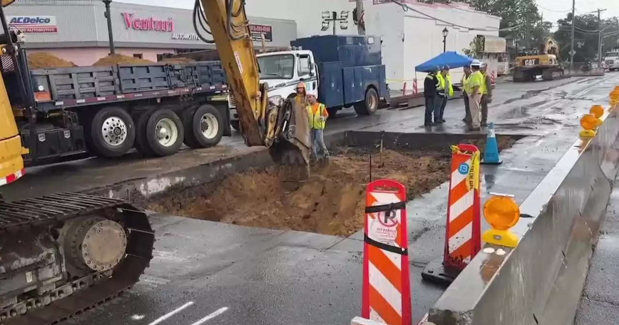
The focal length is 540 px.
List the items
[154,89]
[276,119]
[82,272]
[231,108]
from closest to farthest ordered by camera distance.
[82,272], [276,119], [154,89], [231,108]

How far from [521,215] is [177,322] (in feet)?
10.3

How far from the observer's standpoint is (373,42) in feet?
75.1

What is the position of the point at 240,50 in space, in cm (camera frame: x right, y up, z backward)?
(-115, 187, -912)

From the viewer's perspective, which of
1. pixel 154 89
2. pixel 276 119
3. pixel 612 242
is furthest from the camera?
pixel 154 89

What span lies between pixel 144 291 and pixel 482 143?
10.6m

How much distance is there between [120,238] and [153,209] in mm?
4781

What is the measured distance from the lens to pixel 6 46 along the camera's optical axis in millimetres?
4744

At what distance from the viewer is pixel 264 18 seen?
3607 centimetres

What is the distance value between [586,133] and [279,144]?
5.72 m

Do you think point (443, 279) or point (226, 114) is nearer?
point (443, 279)

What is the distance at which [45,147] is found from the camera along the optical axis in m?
11.3

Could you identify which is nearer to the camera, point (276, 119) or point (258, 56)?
point (276, 119)

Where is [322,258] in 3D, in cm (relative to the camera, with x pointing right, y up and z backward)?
(16, -114, -647)

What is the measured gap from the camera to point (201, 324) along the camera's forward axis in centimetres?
493

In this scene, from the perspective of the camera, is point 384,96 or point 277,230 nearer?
point 277,230

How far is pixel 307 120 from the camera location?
11258mm

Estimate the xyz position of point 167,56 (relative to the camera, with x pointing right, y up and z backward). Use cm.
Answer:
(-461, 343, -1761)

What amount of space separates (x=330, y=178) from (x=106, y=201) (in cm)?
725

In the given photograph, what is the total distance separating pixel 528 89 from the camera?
34.2 metres

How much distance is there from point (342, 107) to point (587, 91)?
16.6m

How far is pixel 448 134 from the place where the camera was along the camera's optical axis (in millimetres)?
14999

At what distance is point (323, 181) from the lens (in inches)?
455
